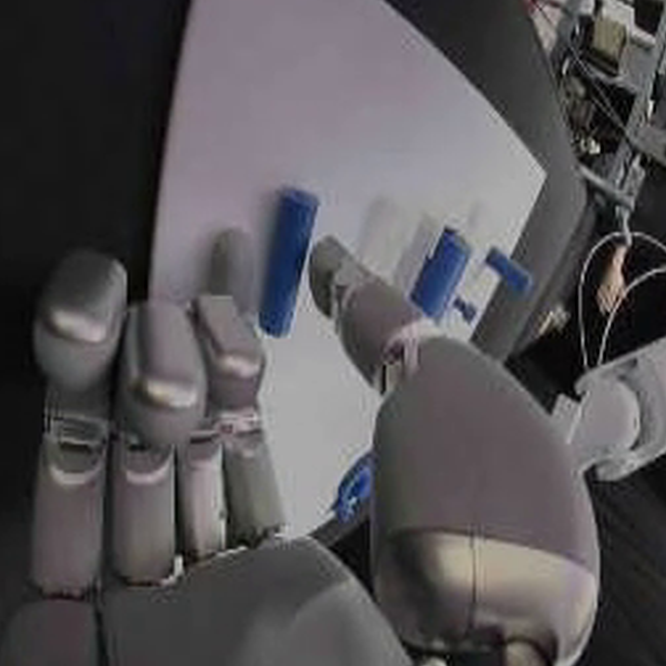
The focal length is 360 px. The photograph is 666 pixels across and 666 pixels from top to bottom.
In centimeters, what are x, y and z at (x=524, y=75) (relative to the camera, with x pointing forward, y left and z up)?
(22.3, -14.8, 15.3)

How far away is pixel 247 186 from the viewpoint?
124mm

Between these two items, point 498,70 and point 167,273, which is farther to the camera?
point 498,70

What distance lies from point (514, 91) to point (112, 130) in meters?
0.259

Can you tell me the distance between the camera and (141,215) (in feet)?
0.347

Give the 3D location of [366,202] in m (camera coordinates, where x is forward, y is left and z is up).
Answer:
(0.171, -0.017, 0.051)

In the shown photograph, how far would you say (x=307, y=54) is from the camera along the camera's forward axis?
0.368 ft

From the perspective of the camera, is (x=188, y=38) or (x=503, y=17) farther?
(x=503, y=17)

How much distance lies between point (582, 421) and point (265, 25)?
1.571ft

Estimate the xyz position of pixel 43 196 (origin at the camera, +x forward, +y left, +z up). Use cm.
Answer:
(8.0, 8.5, 3.4)

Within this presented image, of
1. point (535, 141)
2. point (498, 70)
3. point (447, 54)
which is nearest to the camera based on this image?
point (447, 54)

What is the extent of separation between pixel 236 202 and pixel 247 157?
0.046 ft

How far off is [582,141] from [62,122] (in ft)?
5.274

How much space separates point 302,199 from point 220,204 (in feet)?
0.105

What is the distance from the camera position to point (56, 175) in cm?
8.1

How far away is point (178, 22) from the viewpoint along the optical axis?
0.274 feet

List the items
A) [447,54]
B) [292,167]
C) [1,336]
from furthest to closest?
[447,54]
[292,167]
[1,336]

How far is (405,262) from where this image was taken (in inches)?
8.81

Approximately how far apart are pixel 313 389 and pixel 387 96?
143 millimetres

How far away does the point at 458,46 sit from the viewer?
162mm

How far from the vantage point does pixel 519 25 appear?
19.0 centimetres

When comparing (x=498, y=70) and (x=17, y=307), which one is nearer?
(x=17, y=307)

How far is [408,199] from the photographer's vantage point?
0.193 metres
